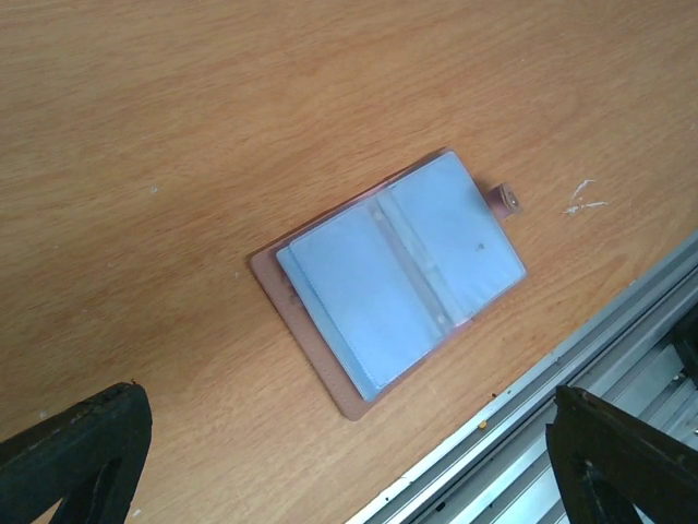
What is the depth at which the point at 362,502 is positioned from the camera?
228 mm

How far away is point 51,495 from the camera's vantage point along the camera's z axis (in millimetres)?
65

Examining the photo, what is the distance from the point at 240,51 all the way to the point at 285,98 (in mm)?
37

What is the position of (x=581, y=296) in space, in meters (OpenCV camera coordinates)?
(0.172, 0.027, 0.309)

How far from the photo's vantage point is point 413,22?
30.1 cm

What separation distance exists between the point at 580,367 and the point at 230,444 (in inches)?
9.70

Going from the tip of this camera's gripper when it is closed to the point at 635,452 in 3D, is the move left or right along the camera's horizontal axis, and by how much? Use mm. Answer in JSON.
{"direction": "right", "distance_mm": 45}

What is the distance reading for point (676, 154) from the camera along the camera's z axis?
1.241 feet

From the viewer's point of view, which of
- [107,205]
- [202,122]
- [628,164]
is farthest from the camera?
[628,164]

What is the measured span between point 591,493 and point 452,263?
0.624 feet

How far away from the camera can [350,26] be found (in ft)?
0.92

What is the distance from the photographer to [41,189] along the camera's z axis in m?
0.20

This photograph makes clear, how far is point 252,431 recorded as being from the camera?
21.5 centimetres

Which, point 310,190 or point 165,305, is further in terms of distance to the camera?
point 310,190

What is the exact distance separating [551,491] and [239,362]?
212 mm

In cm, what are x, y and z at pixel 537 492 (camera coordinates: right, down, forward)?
(11.9, 14.6, 26.4)

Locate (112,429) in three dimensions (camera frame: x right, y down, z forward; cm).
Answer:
(-4.4, 3.3, 8.1)

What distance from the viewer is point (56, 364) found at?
0.628 ft

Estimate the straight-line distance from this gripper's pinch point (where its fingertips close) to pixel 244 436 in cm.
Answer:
14.0

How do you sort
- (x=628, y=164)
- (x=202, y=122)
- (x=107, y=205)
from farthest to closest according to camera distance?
(x=628, y=164) > (x=202, y=122) > (x=107, y=205)

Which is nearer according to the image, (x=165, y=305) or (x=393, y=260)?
(x=165, y=305)

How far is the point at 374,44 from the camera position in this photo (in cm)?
28.5

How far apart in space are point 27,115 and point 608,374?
38.9cm

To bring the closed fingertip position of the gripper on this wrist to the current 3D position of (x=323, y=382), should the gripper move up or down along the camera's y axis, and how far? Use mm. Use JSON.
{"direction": "down", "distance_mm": 33}

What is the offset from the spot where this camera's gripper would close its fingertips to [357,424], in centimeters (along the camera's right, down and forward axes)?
(0.6, 5.7, 13.9)

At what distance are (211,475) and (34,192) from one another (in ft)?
0.52

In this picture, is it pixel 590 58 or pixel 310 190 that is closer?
pixel 310 190
